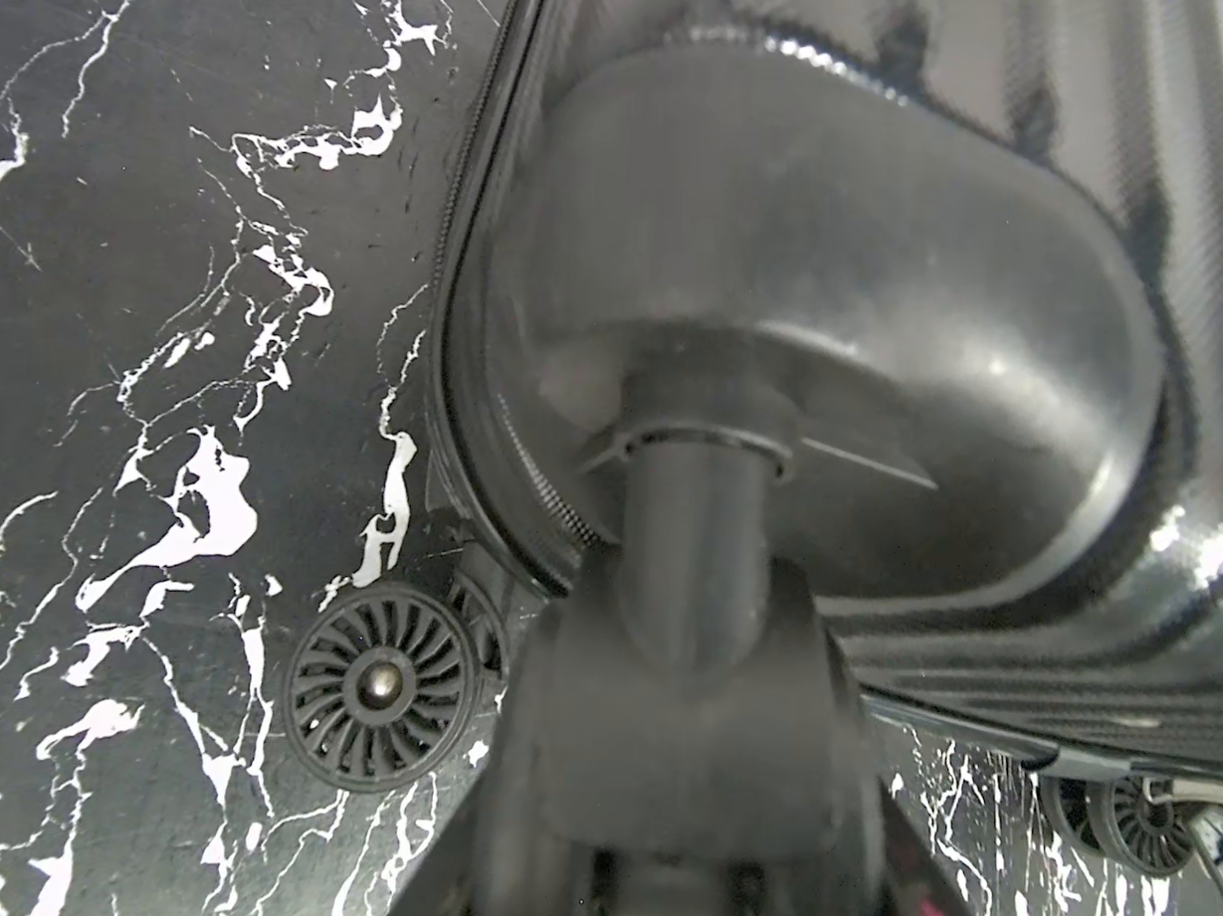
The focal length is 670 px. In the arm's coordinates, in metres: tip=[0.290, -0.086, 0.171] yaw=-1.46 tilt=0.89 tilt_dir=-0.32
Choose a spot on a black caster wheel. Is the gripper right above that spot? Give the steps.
Black caster wheel: pixel (379, 685)
Spot straight below the gripper: (676, 799)
Error right in the picture ≈ -0.028 m
Error up in the picture ≈ 0.009 m
Picture right, in the arm's axes = (cos(yaw), sin(yaw)) = (cos(-1.46), sin(-1.46)) = (0.111, -0.994)
Picture up, in the arm's axes = (-sin(yaw), cos(yaw)) = (0.994, 0.111)
Move = error right · picture right + error up · picture up = -0.028 · (0.111, -0.994) + 0.009 · (0.994, 0.111) = (0.006, 0.029) m
Target = tip + move = (0.290, -0.086) + (0.006, 0.029) = (0.296, -0.057) m
Distance to move = √(0.006² + 0.029²) = 0.030 m
Lined up (within 0.02 m)? 0.030 ≥ 0.02, so no
